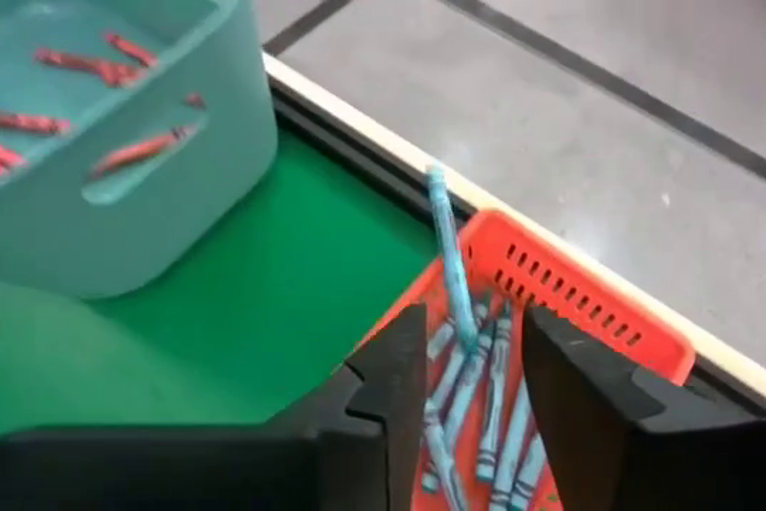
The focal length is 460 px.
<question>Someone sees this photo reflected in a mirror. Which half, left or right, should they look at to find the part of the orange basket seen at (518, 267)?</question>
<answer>left</answer>
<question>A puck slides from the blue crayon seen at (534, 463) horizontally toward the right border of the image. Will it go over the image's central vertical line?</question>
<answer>no</answer>
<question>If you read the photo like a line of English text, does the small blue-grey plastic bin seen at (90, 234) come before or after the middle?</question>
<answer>before</answer>
